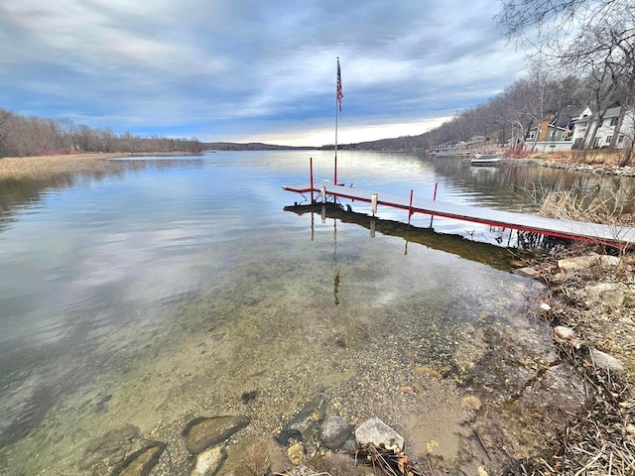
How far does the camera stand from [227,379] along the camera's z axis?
369cm

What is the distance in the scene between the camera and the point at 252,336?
4.60 metres

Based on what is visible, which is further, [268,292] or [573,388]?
[268,292]

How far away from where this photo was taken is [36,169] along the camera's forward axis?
3650cm

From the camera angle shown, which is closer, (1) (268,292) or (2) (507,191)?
(1) (268,292)

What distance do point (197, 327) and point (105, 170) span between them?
148 feet

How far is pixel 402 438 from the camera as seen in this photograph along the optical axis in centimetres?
269

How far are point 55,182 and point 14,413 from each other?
102 ft

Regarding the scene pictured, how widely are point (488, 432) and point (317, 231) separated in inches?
345

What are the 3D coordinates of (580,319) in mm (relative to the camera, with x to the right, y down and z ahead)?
(4221, 1312, 4383)

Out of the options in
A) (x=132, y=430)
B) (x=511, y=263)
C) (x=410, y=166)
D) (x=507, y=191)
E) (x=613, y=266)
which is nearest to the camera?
(x=132, y=430)

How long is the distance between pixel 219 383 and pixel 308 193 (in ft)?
54.1

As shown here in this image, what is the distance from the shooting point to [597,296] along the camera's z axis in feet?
15.6

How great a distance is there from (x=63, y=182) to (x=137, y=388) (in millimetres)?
31305

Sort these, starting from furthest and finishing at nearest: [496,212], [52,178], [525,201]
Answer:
[52,178], [525,201], [496,212]

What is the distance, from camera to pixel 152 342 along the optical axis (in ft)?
14.8

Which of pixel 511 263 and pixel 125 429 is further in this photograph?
pixel 511 263

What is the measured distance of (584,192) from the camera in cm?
1675

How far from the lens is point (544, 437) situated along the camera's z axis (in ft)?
8.82

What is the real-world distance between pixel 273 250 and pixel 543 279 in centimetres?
719

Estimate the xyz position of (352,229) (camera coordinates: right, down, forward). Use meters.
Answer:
(1.48, -0.35, 11.45)

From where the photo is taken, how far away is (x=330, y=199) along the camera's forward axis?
17.8 meters

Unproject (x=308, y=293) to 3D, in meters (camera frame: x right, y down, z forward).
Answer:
(-0.21, 1.23, 6.09)
